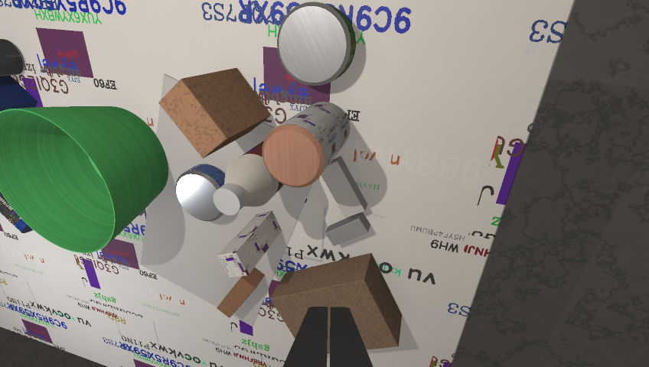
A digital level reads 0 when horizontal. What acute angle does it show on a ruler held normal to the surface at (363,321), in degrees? ~90°.
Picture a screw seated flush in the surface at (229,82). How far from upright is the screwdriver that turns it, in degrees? ~90°.
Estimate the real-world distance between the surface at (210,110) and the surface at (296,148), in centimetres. ~10.6 cm.
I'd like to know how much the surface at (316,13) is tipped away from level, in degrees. ~0°.
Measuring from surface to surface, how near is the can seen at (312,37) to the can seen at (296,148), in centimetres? ~2.3 cm.
